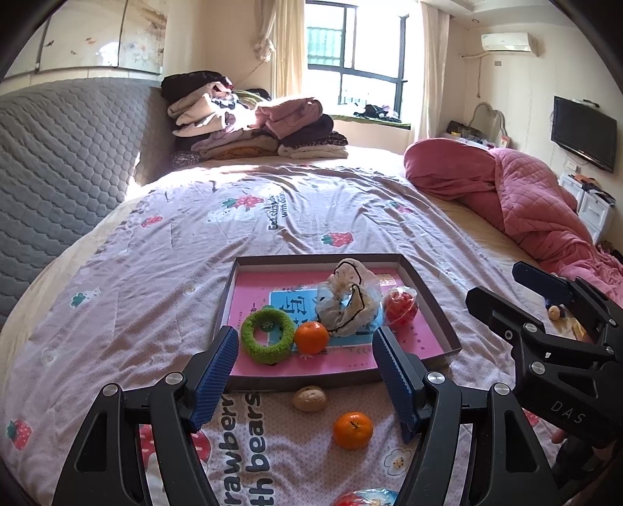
Of the tray @ (428, 296) and point (263, 121), which sits deeper in the scene?
=> Point (263, 121)
Of point (192, 209) and point (291, 82), which sits deeper in the scene?
=> Point (291, 82)
Of point (298, 191) and point (130, 317), which sits deeper in the scene?
=> Point (298, 191)
Of point (347, 237) and point (300, 358), which sits deeper in the scene?
=> Point (347, 237)
